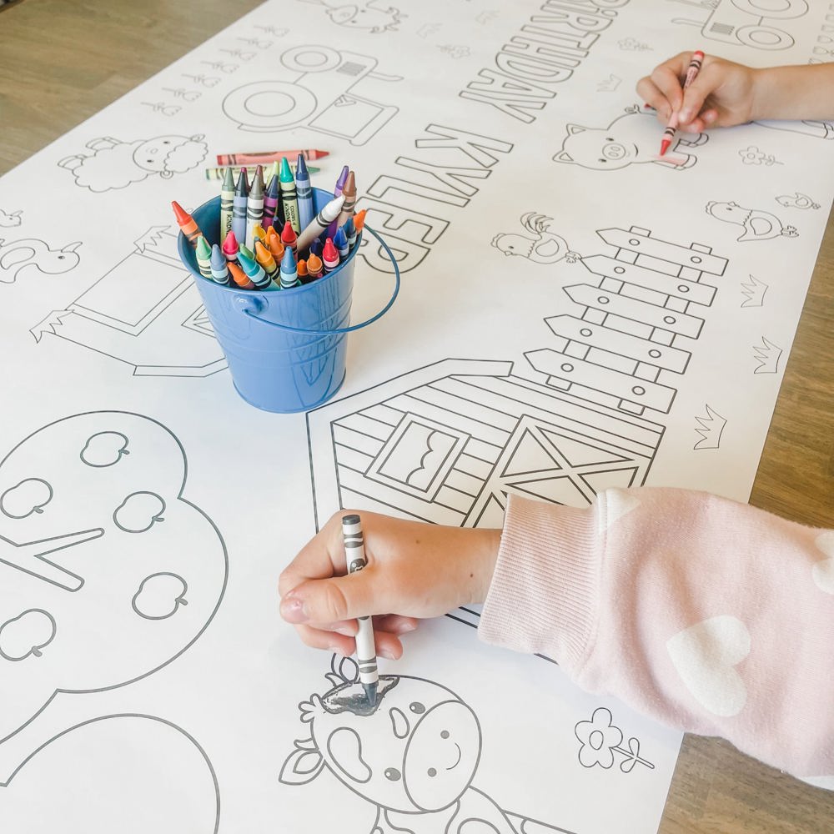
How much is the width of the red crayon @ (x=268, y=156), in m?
0.009 m.
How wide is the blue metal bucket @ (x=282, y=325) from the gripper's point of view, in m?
0.112 m.
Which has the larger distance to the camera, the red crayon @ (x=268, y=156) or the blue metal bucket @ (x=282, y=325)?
The red crayon.
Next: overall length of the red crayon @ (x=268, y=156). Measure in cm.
8.4 cm.
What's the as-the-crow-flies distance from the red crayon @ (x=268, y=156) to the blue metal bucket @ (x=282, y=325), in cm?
27.9 cm.
